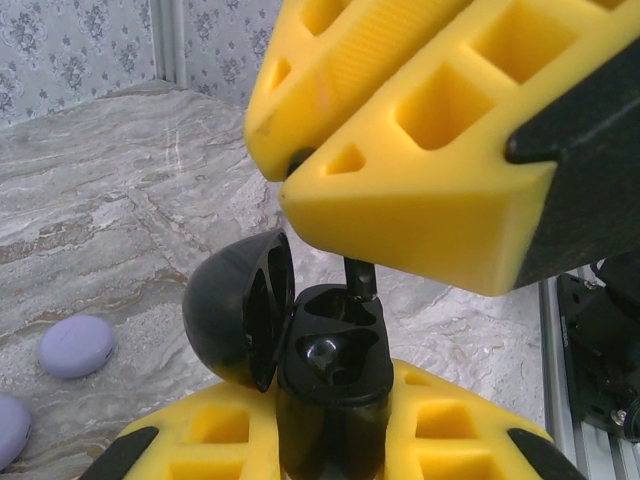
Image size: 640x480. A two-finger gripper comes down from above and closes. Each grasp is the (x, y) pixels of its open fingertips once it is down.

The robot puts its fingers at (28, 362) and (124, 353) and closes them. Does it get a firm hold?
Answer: Yes

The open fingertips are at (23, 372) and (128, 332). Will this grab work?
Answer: Yes

